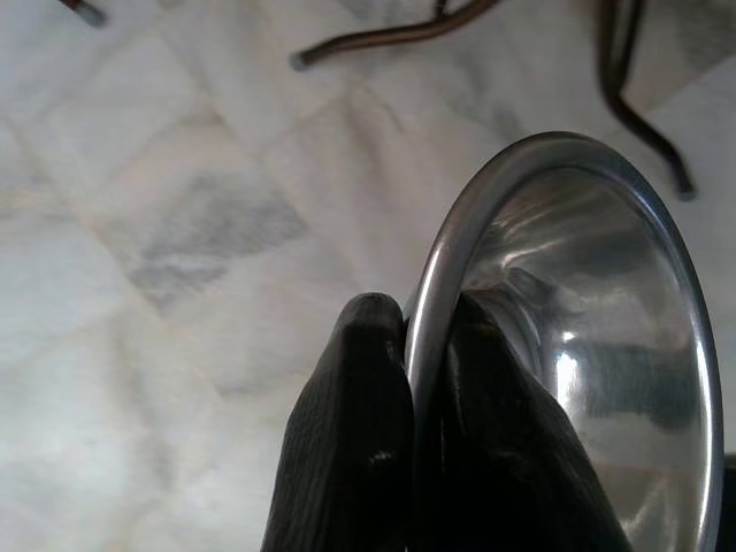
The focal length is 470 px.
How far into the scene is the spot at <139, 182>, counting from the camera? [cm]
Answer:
Roughly 72.1 cm from the viewpoint.
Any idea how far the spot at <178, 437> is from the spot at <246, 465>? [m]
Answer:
I get 0.101 m.
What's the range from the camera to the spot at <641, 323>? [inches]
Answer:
That's 6.0 in.
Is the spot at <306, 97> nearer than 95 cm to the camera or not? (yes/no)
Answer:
Yes.
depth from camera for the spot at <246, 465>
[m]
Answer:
0.633 m.
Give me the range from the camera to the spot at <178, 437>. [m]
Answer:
0.638 m, roughly.
